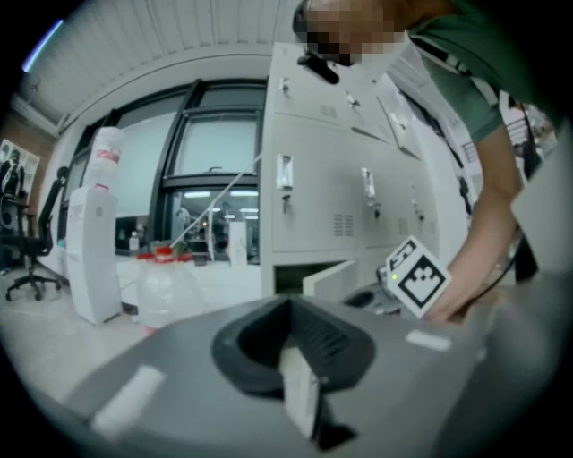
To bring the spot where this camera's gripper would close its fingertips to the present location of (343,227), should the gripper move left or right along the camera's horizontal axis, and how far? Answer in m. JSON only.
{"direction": "right", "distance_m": 0.155}

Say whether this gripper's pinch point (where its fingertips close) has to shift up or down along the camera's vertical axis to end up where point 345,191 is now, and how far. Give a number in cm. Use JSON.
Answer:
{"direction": "up", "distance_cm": 16.9}

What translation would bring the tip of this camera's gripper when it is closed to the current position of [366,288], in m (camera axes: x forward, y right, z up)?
(0.112, 0.140, -0.059)

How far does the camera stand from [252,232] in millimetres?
1090

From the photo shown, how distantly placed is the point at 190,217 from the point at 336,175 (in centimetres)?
120.7

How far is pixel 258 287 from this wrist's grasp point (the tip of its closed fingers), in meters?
0.468

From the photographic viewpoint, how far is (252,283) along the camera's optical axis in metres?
0.570

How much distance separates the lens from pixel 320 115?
406mm

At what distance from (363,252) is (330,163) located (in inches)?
11.89

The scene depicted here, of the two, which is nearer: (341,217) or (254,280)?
(341,217)

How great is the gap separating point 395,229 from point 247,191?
1073 mm

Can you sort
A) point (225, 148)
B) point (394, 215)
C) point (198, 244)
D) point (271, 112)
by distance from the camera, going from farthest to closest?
point (225, 148) → point (198, 244) → point (394, 215) → point (271, 112)

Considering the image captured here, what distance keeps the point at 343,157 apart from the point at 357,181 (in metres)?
0.092

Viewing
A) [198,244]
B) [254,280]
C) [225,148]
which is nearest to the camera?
[254,280]

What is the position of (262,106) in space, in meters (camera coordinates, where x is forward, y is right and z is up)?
(1.094, -0.261, 1.278)

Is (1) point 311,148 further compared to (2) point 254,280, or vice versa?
(2) point 254,280

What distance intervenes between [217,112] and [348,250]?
1692mm

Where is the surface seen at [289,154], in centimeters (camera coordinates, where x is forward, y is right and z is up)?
(36.6, 0.5, 22.1)

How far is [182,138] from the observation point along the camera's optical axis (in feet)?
3.240

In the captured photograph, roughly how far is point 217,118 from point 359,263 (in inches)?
69.33

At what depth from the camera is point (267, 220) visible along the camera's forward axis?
1.113 feet

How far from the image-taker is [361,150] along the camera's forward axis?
0.423 meters

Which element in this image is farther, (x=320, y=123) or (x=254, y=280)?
(x=254, y=280)

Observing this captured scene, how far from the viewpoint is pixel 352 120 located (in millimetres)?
430

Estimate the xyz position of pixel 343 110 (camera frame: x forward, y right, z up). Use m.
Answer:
(0.433, 0.231, 0.499)

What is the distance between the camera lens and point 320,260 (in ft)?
1.179

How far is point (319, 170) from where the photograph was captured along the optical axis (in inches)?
14.97
